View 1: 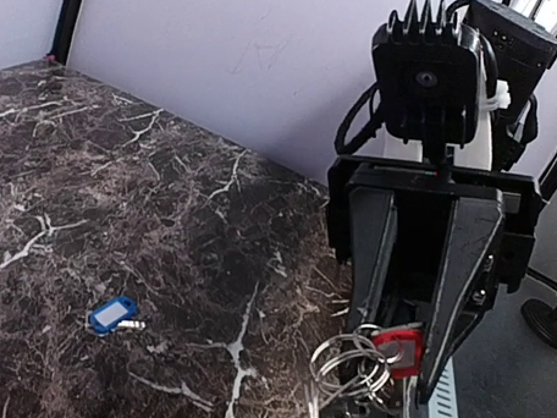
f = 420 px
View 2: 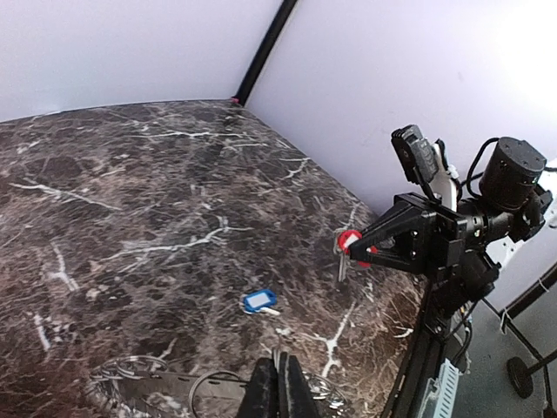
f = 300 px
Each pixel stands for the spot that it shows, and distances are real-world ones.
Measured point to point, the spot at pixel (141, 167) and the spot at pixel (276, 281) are 27.4 cm apart.
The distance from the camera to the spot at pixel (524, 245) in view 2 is 55.9 cm.
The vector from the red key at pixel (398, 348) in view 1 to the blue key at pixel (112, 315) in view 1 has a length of 26.7 cm.
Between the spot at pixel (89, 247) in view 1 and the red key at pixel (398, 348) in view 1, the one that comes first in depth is the red key at pixel (398, 348) in view 1.
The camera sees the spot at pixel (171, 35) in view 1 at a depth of 75.1 cm.
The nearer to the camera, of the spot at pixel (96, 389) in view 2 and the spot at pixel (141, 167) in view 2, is the spot at pixel (96, 389) in view 2.
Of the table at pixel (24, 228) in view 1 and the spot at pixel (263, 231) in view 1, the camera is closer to the table at pixel (24, 228) in view 1.
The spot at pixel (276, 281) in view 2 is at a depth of 39.7 cm.
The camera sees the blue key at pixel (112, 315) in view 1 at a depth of 32.8 cm.
